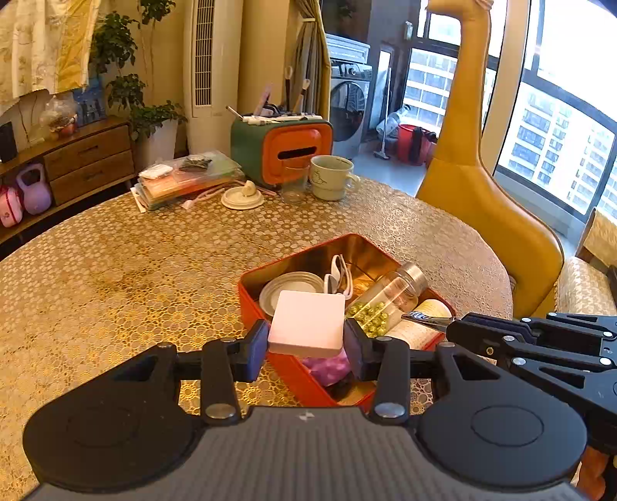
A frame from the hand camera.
Prompt: camera distance: the red tin located at (252, 304) less than the flat pink box located at (307, 323)?
a) No
b) Yes
Response: a) No

Prompt: How far back from the lens is pixel (115, 86)?
a) 617 mm
b) 1163 mm
c) 4130 mm
d) 2192 mm
Response: b) 1163 mm

Prompt: Could you check which is nearer to the camera, pixel (526, 337) or pixel (214, 238)?
a) pixel (214, 238)
b) pixel (526, 337)
Response: b) pixel (526, 337)

Prompt: Checking: how far is pixel (346, 95) from my camera right now?
a) 9361 mm
b) 1912 mm
c) 5513 mm
d) 3247 mm
Response: b) 1912 mm

Prompt: In terms of distance from the camera, by what margin does pixel (97, 200) exceed pixel (508, 309)?
a) 885 mm
b) 381 mm
c) 250 mm
d) 581 mm
Response: a) 885 mm

Prompt: Tell me how far into the scene pixel (203, 123) sits, measured from the camera.
a) 7193 mm
b) 1526 mm
c) 3313 mm
d) 15616 mm
Response: b) 1526 mm

Prompt: For the log: distance between the red tin located at (252, 304) and the flat pink box located at (307, 323)?
a) 1026 mm
b) 272 mm
c) 140 mm
d) 528 mm
Response: c) 140 mm

